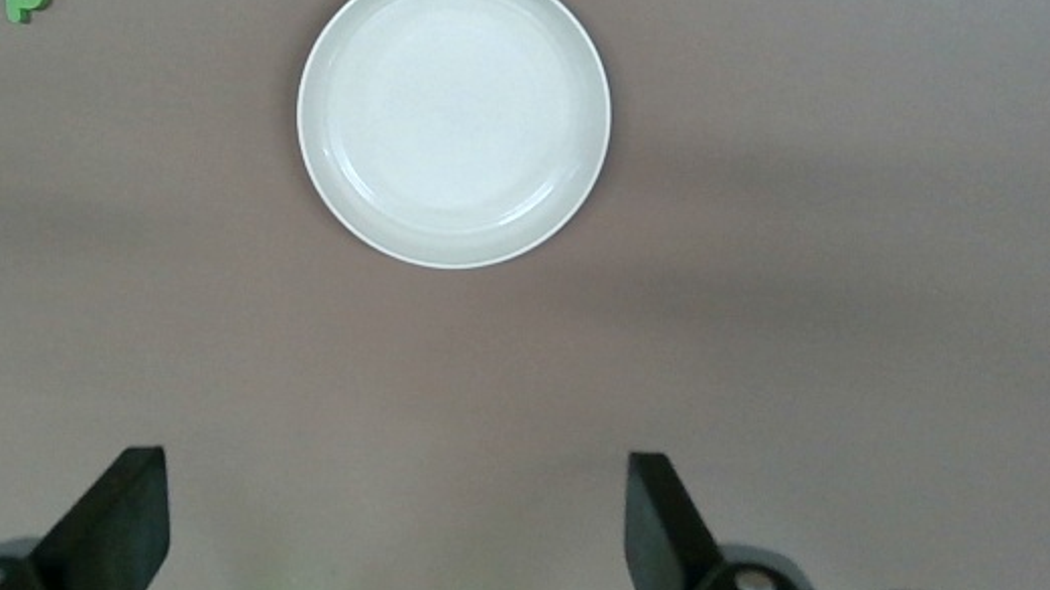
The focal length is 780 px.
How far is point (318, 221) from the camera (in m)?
0.541
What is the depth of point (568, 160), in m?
0.516
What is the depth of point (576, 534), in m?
0.617
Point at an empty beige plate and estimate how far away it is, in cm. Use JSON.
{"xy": [455, 118], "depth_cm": 51.5}
